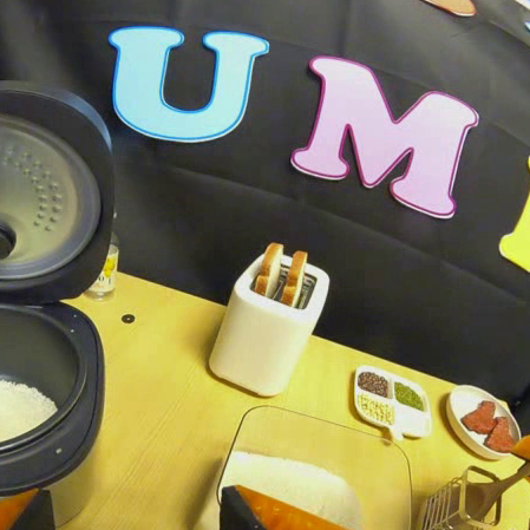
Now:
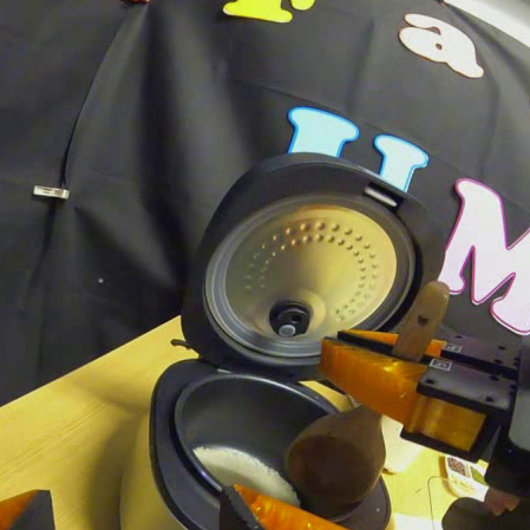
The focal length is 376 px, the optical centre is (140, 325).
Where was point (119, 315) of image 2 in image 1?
hidden
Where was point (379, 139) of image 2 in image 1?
[208, 38]
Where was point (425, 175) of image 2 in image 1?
[269, 61]
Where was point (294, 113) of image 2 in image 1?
[114, 36]
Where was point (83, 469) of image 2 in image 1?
out of view
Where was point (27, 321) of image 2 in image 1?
out of view
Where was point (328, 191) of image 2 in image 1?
out of view
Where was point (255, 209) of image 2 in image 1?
out of view
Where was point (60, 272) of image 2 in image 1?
out of view
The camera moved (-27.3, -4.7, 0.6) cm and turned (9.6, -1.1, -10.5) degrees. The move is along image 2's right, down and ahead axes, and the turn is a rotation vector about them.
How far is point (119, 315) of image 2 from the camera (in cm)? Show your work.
Match in image 1: hidden, so can't triangulate
Depth by eye ≈ 97.4 cm
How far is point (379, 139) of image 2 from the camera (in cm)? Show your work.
Match in image 1: (208, 38)
Lens distortion: too large to triangulate
Depth by eye ≈ 60.7 cm
